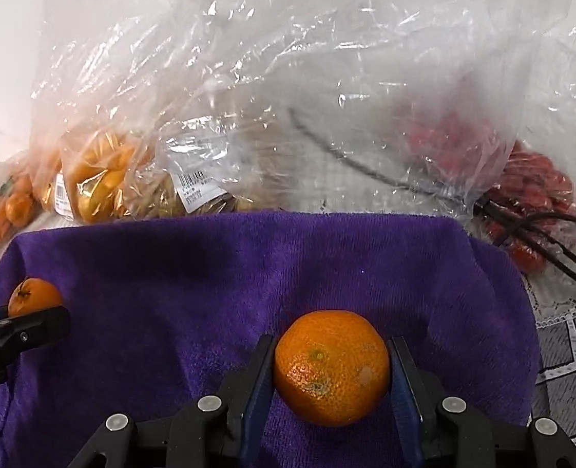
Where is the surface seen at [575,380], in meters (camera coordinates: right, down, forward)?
(0.138, 0.069, 0.093)

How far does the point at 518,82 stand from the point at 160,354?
20.5 centimetres

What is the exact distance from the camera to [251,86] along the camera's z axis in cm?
14.1

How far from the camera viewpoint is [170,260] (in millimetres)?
165

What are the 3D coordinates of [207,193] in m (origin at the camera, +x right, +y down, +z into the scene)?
(-0.049, -0.025, 0.188)

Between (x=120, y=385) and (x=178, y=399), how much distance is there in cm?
3.8

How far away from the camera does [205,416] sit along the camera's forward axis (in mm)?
68

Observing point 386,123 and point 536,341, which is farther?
point 386,123

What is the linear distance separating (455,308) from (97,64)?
289 millimetres

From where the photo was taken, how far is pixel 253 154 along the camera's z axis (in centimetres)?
17.3

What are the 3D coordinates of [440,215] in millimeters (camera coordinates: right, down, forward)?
(77, -11, 147)

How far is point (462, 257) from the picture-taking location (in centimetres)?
12.1

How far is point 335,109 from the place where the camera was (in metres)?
0.13

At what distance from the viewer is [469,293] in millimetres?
112

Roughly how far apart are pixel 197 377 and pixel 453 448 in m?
0.11

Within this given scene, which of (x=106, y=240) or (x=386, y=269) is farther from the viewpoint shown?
(x=106, y=240)

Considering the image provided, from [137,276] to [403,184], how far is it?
0.16 m

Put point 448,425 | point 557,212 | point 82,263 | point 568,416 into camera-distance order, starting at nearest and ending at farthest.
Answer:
1. point 448,425
2. point 568,416
3. point 557,212
4. point 82,263

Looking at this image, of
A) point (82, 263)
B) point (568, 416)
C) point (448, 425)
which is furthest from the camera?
point (82, 263)

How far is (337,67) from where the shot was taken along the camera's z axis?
116mm

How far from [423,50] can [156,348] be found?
17.9cm

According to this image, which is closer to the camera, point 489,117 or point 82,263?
point 489,117

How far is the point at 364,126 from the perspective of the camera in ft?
0.46
